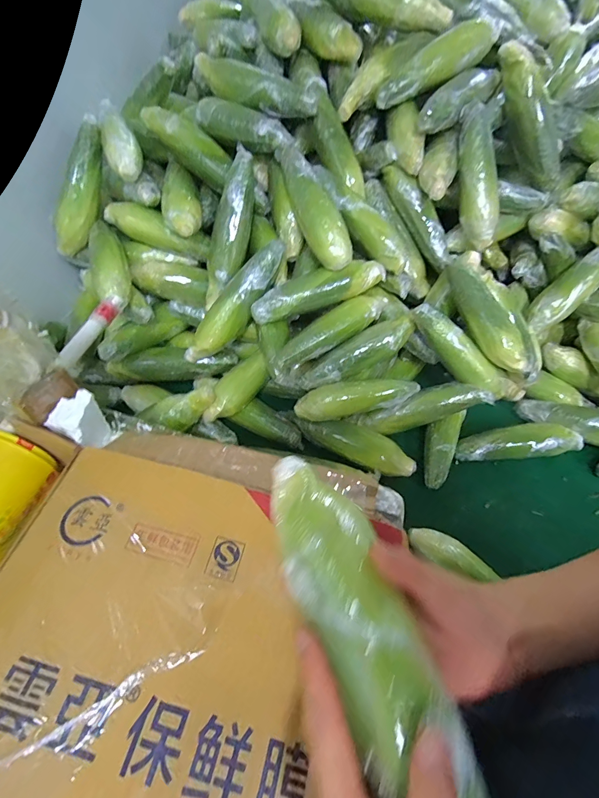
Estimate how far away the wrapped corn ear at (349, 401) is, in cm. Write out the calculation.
Edges: (294, 410), (418, 385)
Physical size ≈ 22.7 cm
Apparent size = √((418 - 294)² + (410 - 385)²) = 126 px
Focal length ≈ 370 px
Distance = focal length · physical size / apparent size = 370 · 22.7 / 126 = 66.7 cm
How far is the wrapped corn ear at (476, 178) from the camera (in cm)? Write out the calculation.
Edges: (477, 101), (480, 253)
Physical size ≈ 27.5 cm
Apparent size = √((480 - 477)² + (253 - 101)²) = 152 px
Distance = focal length · physical size / apparent size = 370 · 27.5 / 152 = 66.9 cm
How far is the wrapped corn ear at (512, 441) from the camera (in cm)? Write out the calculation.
Edges: (455, 450), (583, 438)
Physical size ≈ 23.5 cm
Apparent size = √((583 - 455)² + (450 - 438)²) = 129 px
Distance = focal length · physical size / apparent size = 370 · 23.5 / 129 = 67.4 cm
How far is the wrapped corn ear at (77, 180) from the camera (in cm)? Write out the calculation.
Edges: (96, 119), (62, 256)
Physical size ≈ 26.3 cm
Apparent size = √((96 - 62)² + (256 - 119)²) = 141 px
Distance = focal length · physical size / apparent size = 370 · 26.3 / 141 = 69.0 cm
